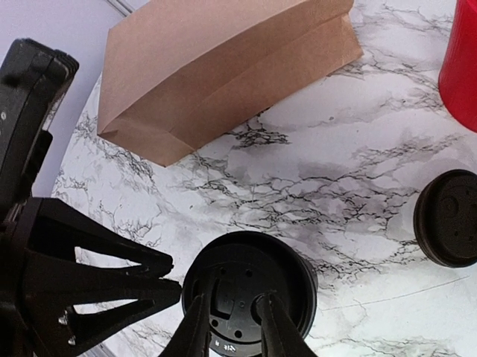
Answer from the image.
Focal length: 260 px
**Question:** Identify the black lid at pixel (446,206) and give its position relative to the camera as x, y, z in cm, using the axes x right, y down, z forward.
**Answer:** (18.1, 2.6, 16.5)

